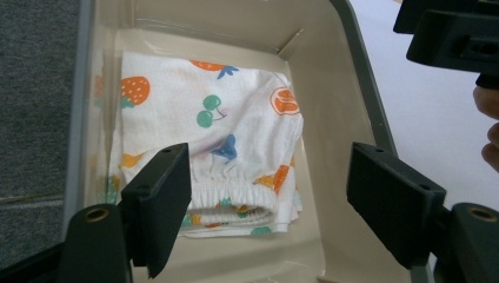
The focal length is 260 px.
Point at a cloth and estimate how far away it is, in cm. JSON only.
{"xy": [220, 107], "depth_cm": 21.6}
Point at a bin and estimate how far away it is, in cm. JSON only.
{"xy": [293, 38], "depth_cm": 25.8}
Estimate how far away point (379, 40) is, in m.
0.392
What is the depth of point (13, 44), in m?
0.721
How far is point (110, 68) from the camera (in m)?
0.185
